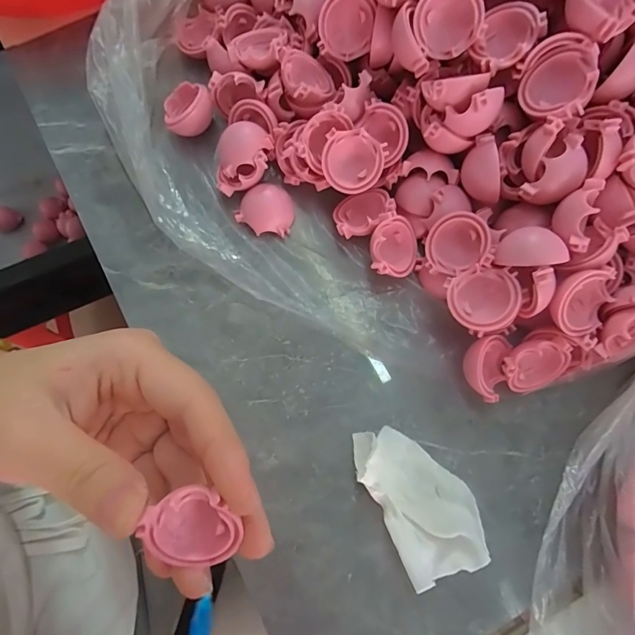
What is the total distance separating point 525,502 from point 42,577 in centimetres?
30.1

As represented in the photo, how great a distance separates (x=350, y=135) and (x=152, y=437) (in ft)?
0.54

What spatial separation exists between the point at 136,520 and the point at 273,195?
0.523 ft

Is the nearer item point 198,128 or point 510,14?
point 510,14

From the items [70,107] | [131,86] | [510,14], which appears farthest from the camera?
[70,107]

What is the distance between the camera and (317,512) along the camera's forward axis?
0.19 m

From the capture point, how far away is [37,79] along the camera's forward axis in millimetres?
243

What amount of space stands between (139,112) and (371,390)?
18.7cm

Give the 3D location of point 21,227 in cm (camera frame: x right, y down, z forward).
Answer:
(-38.1, -11.6, 52.1)

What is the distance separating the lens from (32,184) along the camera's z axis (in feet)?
1.74

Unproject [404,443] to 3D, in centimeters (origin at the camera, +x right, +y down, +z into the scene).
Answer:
(4.2, 6.1, 19.7)

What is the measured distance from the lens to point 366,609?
0.19 m

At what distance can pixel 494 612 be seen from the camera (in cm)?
18.4

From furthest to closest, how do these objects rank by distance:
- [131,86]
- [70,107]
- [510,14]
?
[70,107] → [131,86] → [510,14]

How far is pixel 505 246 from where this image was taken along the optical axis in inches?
7.01

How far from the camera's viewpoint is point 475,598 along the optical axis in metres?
0.19

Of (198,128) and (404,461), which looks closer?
(404,461)

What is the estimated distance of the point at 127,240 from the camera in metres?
0.22

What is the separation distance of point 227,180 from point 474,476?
197mm

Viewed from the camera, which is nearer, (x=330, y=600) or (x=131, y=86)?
(x=330, y=600)

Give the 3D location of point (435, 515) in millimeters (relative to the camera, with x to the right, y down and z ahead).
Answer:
(55, 92, 187)

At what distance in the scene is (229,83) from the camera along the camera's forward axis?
21.6cm
